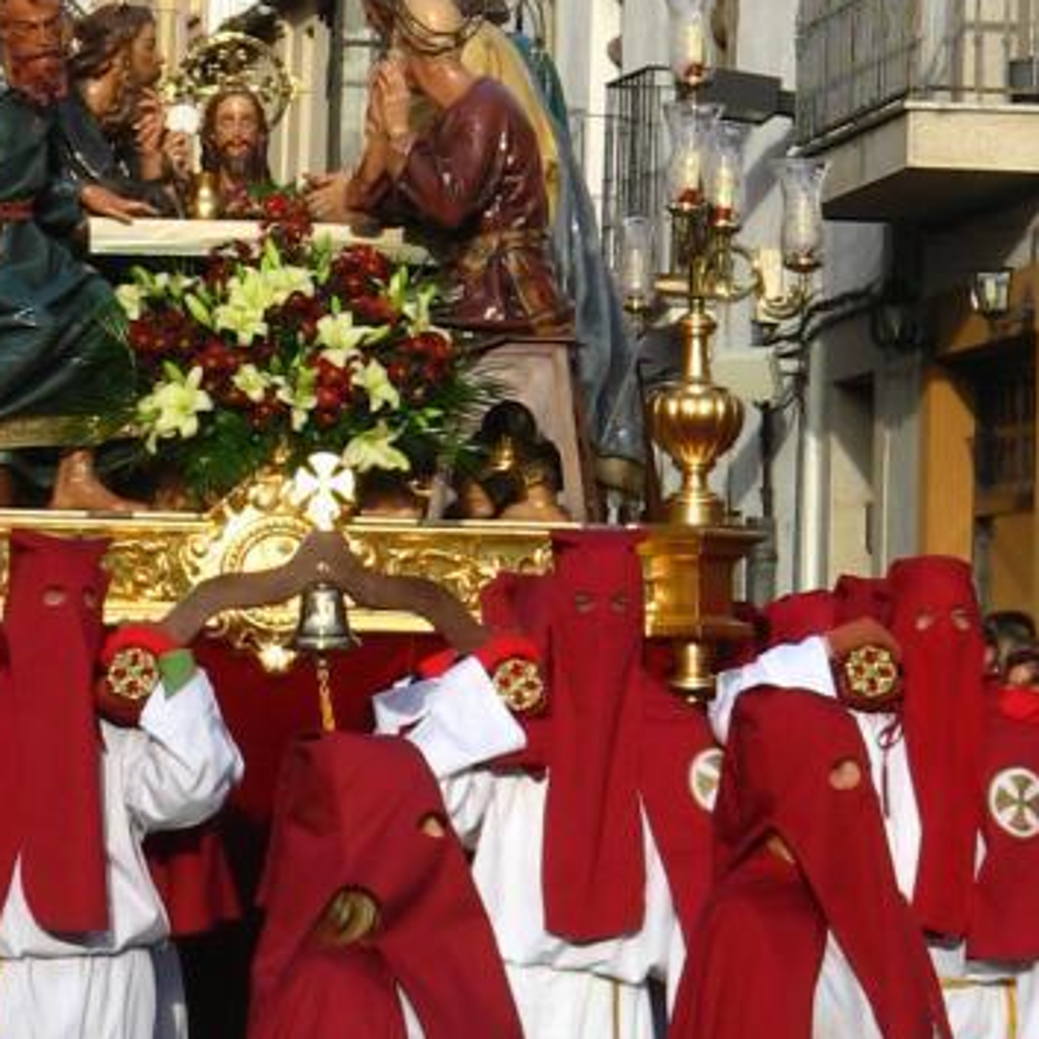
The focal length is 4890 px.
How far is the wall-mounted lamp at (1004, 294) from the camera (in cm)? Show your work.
Edge pixels: (967, 298), (1030, 298)
True size ≈ 26.2 cm
Size in the image = 1030 - 967 = 63 px
Distance from the camera = focal length × true size / size in the image = 4890 × 26.2 / 63 = 2033.6 cm
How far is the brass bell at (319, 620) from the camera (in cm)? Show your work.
Edge pixels: (322, 582), (322, 657)
True size ≈ 18.4 cm
Size in the image = 657 - 582 = 75 px
Distance from the camera = focal length × true size / size in the image = 4890 × 18.4 / 75 = 1199.7 cm
